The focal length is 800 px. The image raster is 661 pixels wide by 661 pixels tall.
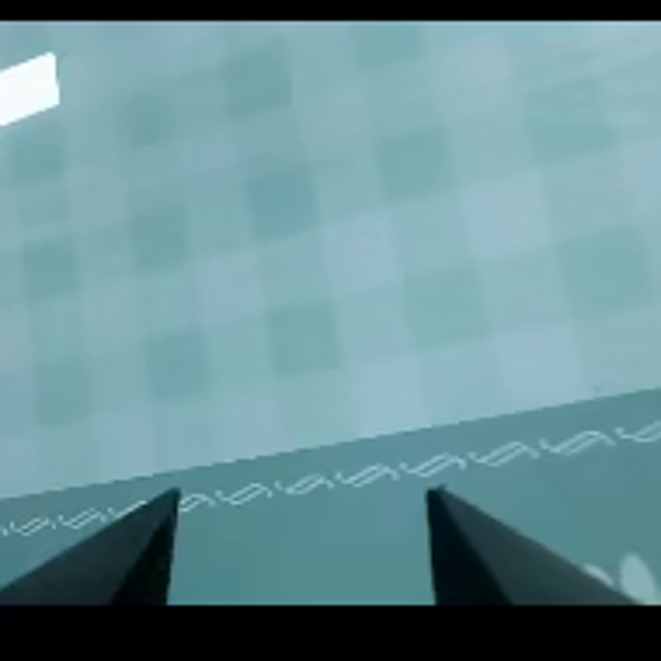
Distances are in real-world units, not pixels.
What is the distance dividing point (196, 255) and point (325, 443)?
0.139 meters

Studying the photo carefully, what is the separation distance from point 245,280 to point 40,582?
33.6cm

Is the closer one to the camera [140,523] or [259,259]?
[140,523]

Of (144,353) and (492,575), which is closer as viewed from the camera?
(492,575)

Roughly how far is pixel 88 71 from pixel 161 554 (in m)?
0.429

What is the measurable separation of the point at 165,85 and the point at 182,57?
20mm

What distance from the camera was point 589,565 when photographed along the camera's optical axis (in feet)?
1.260

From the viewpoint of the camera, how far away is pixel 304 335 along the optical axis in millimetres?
447

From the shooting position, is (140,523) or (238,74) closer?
(140,523)

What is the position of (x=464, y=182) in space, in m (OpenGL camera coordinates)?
(0.072, 0.080, -0.435)

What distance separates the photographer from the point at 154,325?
1.561 feet

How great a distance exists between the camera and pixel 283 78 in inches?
18.87

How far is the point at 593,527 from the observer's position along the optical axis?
387 millimetres

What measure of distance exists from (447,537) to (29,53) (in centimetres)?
48.6

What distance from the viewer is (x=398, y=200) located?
1.458 feet

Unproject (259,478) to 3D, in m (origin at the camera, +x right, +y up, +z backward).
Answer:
(-0.040, -0.082, -0.439)

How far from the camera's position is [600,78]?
16.65 inches

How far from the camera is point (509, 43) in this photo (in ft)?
1.454

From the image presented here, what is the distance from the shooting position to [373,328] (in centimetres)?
43.6

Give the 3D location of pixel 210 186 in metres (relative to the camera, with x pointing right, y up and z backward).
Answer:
(-0.072, 0.087, -0.481)

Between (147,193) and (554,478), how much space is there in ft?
0.954
